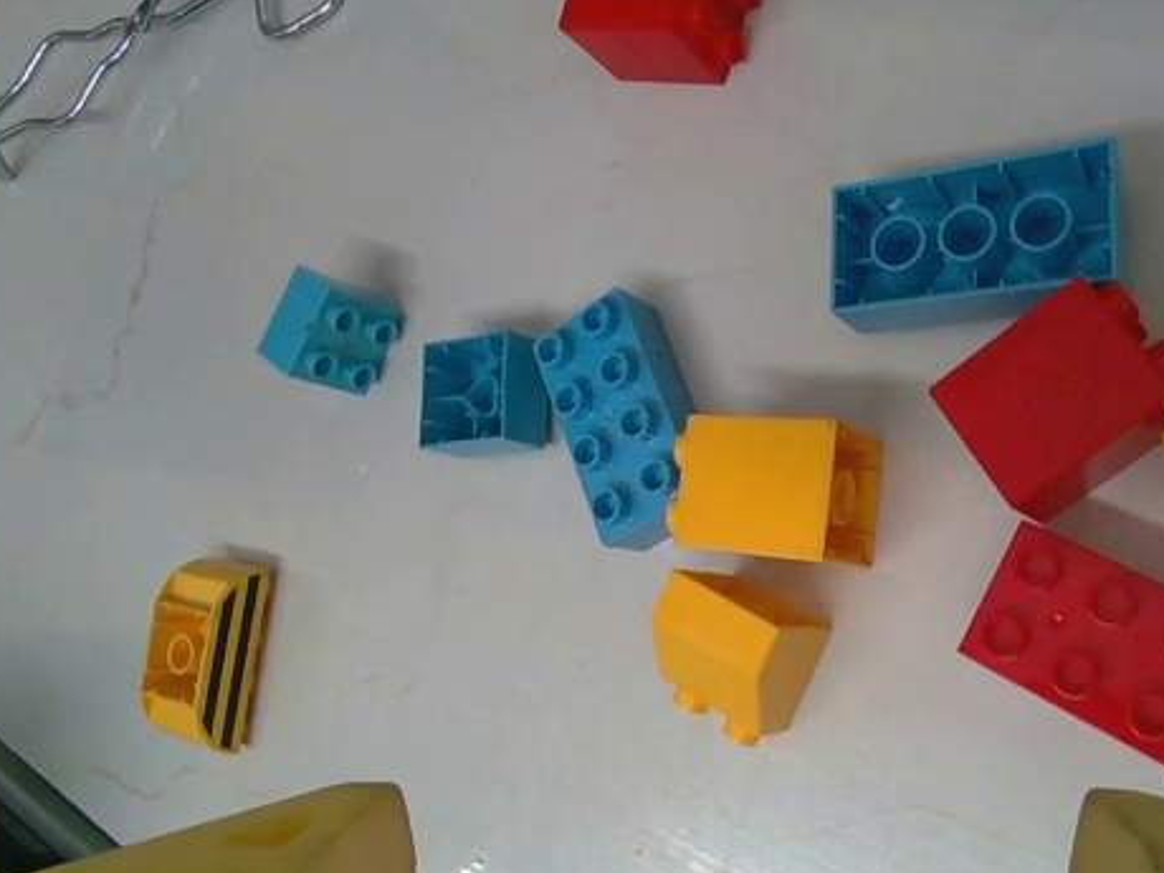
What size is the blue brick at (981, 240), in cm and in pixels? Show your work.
Physical size ≈ 6.3 cm
Edges: (833, 268), (1117, 216)
Size in the image = sqrt((1117 - 833)^2 + (268 - 216)^2) = 289 px
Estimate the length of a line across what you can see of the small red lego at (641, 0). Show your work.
Physical size ≈ 5.3 cm
Edges: (568, 0), (760, 0)
Size in the image = 760 - 568 = 192 px
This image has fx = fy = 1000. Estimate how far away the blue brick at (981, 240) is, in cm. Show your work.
Depth = focal length * physical size / size in the image = 1000 * 6.3 / 289 = 21.8 cm
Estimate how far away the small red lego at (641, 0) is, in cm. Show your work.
Depth = focal length * physical size / size in the image = 1000 * 5.3 / 192 = 27.6 cm
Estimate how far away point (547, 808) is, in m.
0.28
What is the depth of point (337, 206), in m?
0.36
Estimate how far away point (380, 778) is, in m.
0.31
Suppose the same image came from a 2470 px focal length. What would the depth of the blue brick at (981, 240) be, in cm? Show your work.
Depth = focal length * physical size / size in the image = 2470 * 6.3 / 289 = 53.8 cm
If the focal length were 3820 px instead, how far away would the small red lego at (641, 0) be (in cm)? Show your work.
Depth = focal length * physical size / size in the image = 3820 * 5.3 / 192 = 105.4 cm
